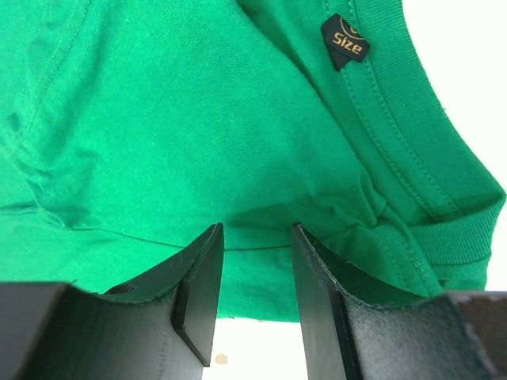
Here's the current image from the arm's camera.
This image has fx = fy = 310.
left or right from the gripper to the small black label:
right
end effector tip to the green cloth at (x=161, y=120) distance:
7.6 cm
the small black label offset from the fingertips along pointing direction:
3.9 cm
